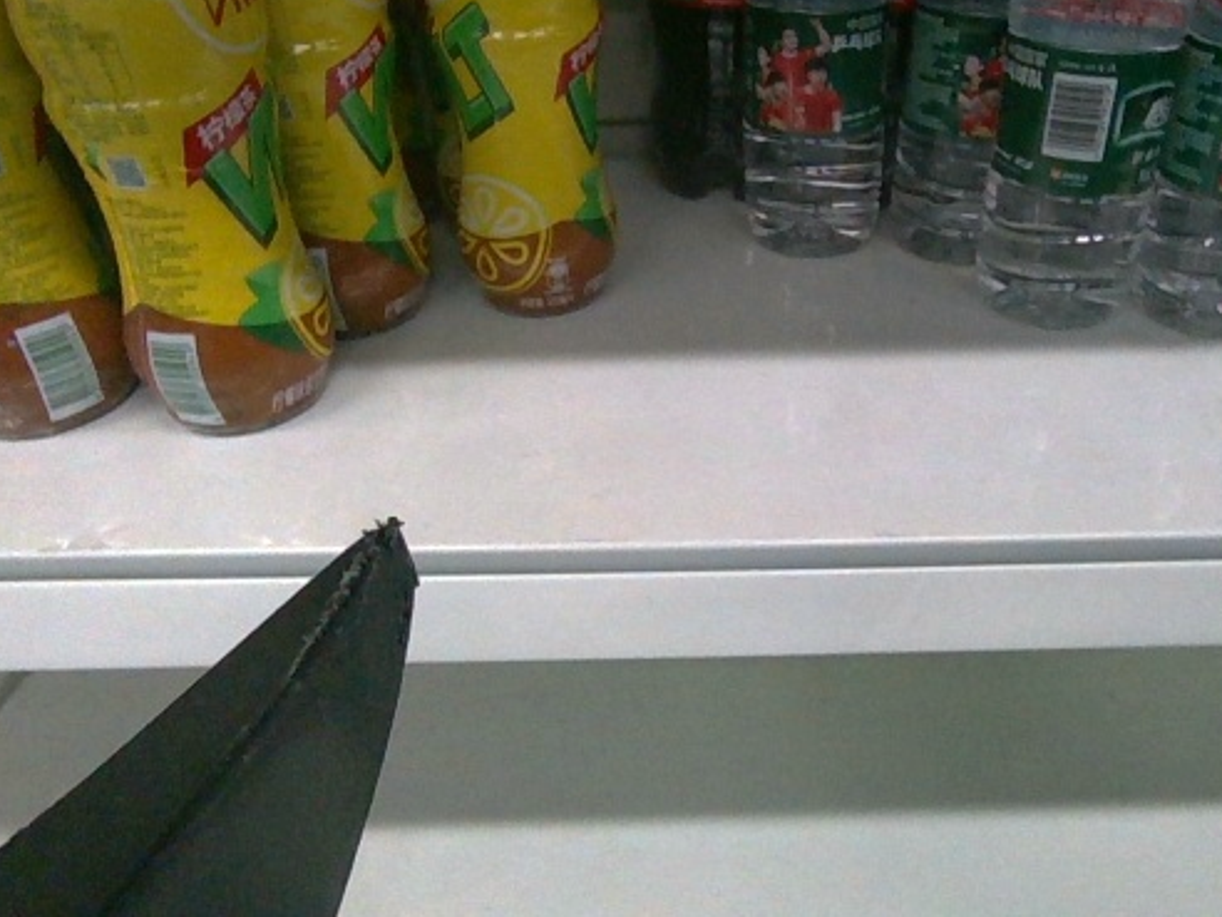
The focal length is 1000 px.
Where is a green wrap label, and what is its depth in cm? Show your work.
Pixel: (1081, 110)
Edges: (1003, 113), (1164, 128)
Apparent size = √((1164 - 1003)² + (128 - 113)²) = 162 px
Real size ≈ 5.9 cm
Depth = focal length · real size / apparent size = 1000 · 5.9 / 162 = 36.4 cm
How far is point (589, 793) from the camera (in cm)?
51.2
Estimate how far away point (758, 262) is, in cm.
47.0
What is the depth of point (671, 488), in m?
0.330
